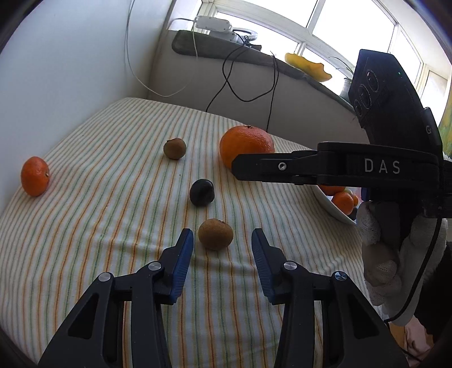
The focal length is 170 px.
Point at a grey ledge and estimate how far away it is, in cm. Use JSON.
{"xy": [226, 51], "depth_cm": 38.6}
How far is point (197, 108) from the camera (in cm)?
50.5
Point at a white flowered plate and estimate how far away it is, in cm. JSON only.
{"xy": [333, 211], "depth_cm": 19.7}
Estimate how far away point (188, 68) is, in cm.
41.9
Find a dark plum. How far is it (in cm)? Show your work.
Location: (201, 192)
Edges: (201, 178), (201, 206)
Size in pixels = 206 − 178 = 28 px
True size ≈ 2.6 cm
Distance from the camera = focal length × true size / size in pixels = 170 × 2.6 / 28 = 15.8 cm
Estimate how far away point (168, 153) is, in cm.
19.3
